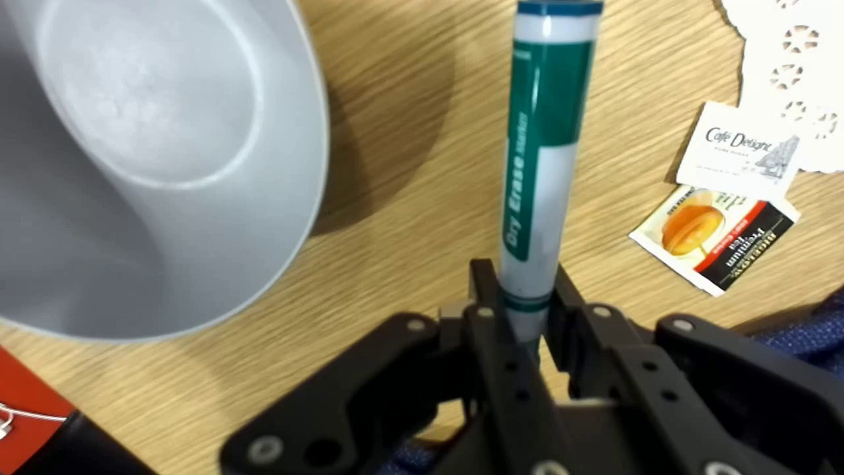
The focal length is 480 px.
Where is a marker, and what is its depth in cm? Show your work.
Location: (541, 165)
Endpoints: (506, 165), (572, 177)
Apparent size = sqrt((572 - 506)**2 + (177 - 165)**2) = 67 px
Actual size ~ 1.6 cm
Depth = focal length * actual size / apparent size = 480 * 1.6 / 67 = 11.5 cm
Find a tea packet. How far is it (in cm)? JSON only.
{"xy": [712, 237], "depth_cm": 24.7}
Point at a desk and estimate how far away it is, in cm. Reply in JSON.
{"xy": [395, 276], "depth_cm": 25.7}
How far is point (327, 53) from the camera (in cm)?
20.6
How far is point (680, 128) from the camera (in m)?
0.23
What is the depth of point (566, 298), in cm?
14.1
